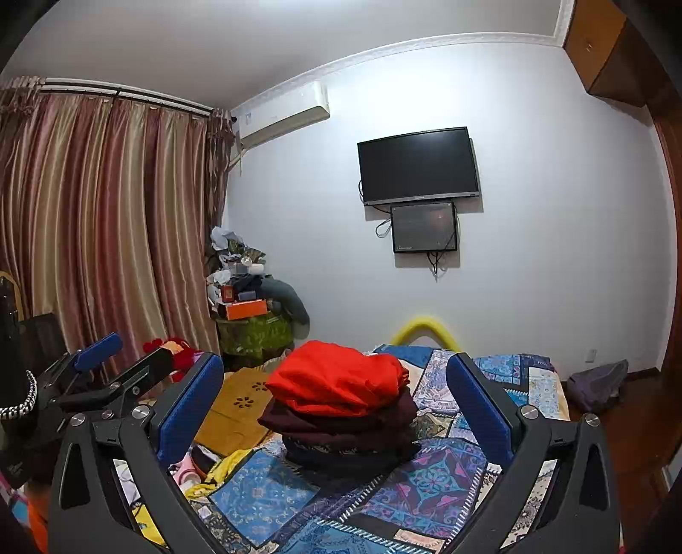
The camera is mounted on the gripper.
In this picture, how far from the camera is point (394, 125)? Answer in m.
1.386 meters

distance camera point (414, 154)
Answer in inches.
52.0 inches

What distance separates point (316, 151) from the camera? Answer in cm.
163.7 centimeters

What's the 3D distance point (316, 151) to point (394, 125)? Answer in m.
0.557 meters

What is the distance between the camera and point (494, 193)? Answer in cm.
121.2 centimeters

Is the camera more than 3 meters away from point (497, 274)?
No

